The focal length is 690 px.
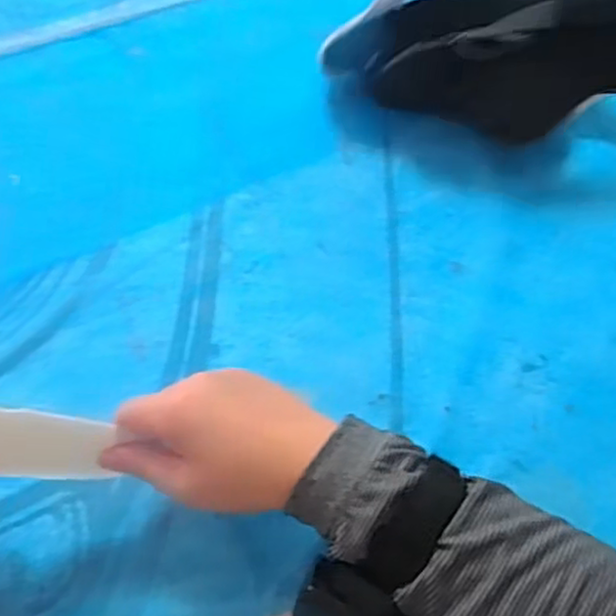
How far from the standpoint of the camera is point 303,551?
0.433m

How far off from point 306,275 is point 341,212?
69mm

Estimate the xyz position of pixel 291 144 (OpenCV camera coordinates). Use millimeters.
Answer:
(-14, -152, 631)

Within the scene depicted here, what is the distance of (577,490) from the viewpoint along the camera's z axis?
0.434 metres

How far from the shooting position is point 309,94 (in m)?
0.667

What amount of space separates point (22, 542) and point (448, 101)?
471mm

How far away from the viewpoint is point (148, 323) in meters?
0.544

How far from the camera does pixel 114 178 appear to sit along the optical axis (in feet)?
2.072

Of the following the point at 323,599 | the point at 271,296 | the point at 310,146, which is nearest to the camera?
the point at 323,599

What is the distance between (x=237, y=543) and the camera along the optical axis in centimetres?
44.3

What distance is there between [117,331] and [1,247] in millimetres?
135

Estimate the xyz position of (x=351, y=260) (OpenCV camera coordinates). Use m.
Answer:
(0.036, -0.039, 0.553)

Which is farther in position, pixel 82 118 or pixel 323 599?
pixel 82 118

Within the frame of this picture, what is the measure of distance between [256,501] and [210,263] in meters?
0.239

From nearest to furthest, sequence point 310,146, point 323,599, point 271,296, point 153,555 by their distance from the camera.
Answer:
point 323,599 → point 153,555 → point 271,296 → point 310,146

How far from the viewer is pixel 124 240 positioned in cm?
59.1

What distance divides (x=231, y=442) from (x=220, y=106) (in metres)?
0.399

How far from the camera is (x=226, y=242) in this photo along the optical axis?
0.578 meters

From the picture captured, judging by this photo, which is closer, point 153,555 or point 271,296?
point 153,555

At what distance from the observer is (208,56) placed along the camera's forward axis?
709mm

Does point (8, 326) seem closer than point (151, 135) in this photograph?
Yes

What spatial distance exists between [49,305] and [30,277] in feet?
0.108

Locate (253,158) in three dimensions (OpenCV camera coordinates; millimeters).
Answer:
(-49, -137, 626)
